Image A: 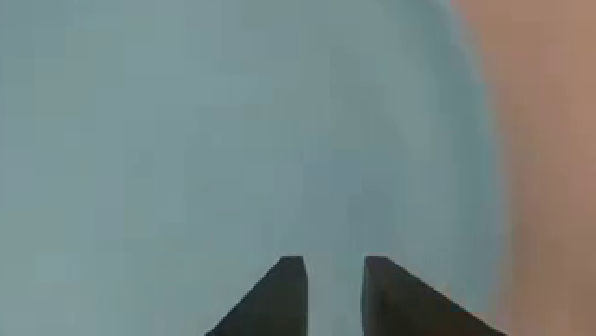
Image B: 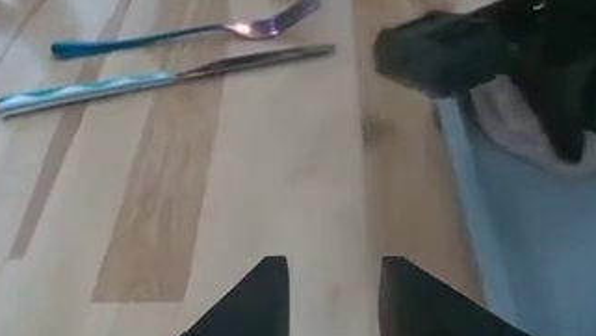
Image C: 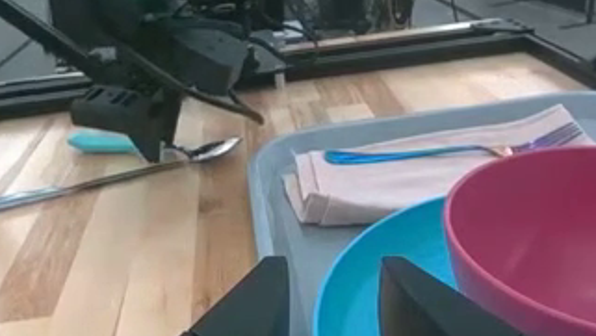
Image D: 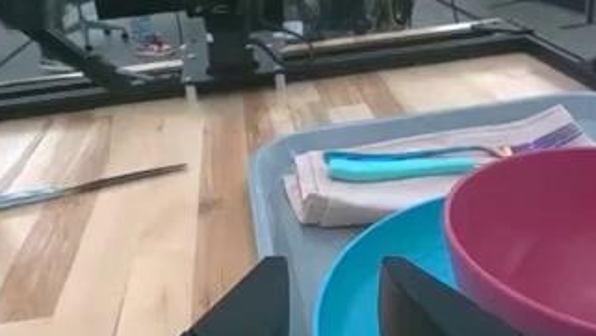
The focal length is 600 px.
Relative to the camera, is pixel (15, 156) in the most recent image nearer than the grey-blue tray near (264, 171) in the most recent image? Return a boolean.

false

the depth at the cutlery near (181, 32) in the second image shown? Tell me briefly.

It's 44 centimetres away.

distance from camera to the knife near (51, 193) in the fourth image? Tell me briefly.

Maybe 52 centimetres.

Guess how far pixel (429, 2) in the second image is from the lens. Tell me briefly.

Its depth is about 45 centimetres.

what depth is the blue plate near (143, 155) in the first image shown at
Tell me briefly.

It's about 22 centimetres away.

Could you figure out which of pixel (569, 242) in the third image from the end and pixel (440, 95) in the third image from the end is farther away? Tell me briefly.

Probably pixel (569, 242) in the third image from the end.

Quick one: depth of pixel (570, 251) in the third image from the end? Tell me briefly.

Its depth is about 29 centimetres.

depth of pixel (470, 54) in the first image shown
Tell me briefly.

I'd estimate 20 centimetres.

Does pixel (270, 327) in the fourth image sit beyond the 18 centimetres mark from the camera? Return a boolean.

false

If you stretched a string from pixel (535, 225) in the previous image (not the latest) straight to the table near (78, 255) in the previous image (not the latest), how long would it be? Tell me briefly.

~30 centimetres

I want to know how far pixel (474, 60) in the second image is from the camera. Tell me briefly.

Roughly 24 centimetres.

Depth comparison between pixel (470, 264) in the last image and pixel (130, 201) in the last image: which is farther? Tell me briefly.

Pixel (130, 201) in the last image lies farther out.

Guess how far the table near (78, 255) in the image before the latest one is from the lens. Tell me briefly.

Close to 43 centimetres.

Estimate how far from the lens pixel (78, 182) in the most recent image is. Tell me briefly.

That's 54 centimetres.

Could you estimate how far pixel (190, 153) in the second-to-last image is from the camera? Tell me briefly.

I'd estimate 57 centimetres.

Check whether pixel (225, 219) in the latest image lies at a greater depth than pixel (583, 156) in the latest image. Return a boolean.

true

